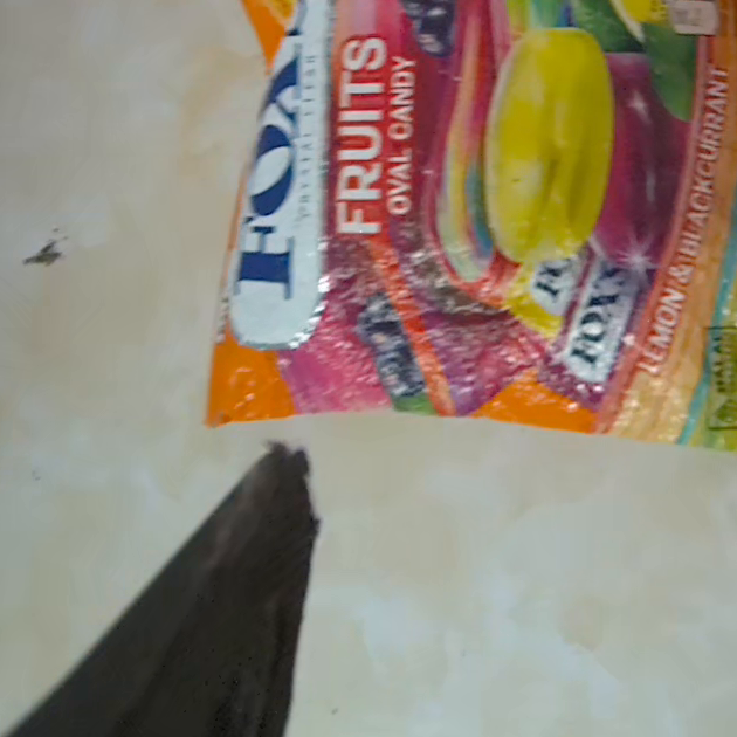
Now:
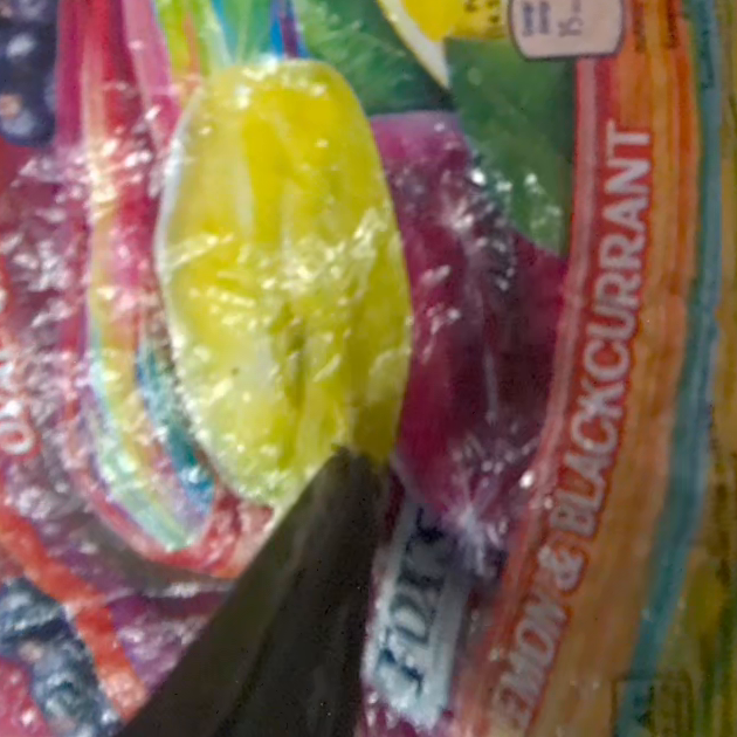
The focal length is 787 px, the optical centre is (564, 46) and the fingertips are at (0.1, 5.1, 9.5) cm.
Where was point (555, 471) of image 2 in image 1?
[682, 221]
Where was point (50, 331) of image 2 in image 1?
[430, 148]
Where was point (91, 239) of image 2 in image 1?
[460, 104]
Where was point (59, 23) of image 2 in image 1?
[455, 3]
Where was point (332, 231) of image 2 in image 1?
[580, 106]
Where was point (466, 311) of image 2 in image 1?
[645, 142]
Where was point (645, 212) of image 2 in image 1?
[724, 105]
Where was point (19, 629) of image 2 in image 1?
[375, 323]
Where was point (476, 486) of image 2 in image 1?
[640, 239]
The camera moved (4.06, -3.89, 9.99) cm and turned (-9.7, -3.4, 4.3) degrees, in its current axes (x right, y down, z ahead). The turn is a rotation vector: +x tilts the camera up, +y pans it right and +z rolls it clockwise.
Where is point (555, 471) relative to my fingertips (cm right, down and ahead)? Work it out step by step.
Match in image 1: (682, 221)
Lens distortion: small
With the camera's turn undone = (682, 221) rotated by (9.7, 3.4, -4.3) degrees = (735, 75)
Disparity in y = 75 - 471 = -396 px
Pixels from centre = 75 - 46 = 29 px
Depth = (focal length × move down - pixels from centre × move ahead) / disparity = (787 × (-3.89) - 29 × 9.99) / (-396) = (-3061.43 - 289.71) / (-396) = -3351.14 / (-396) = 8.5 cm
Right of the camera ≈ -0.1 cm
Down from the camera ≈ 4.3 cm
Offset = (right, down, depth) - fingertips = (-0.1, 4.3, 8.5) - (0.1, 5.1, 9.5) = (-0.2, -0.8, -1.0) cm
If I closed now, would that point be between the fingertips? maybe
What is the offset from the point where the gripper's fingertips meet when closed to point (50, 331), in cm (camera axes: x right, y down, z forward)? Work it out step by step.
Match in image 1: (430, 148)
Lens distortion: small
With the camera's turn undone = (430, 148) rotated by (9.7, 3.4, -4.3) degrees = (482, 22)
Disparity in x = 482 - 50 = 432 px
Pixels from centre = 482 - 564 = -82 px
Depth = (focal length × move right - pixels from centre × move ahead) / disparity = (787 × 4.06 - (-82) × 9.99) / 432 = (3195.22 - (-819.18)) / 432 = 4014.4 / 432 = 9.3 cm
Right of the camera ≈ -6.1 cm
Down from the camera ≈ 3.2 cm
Offset = (right, down, depth) - fingertips = (-6.1, 3.2, 9.3) - (0.1, 5.1, 9.5) = (-6.2, -1.9, -0.2) cm
If I closed now, would that point be between the fingertips? no
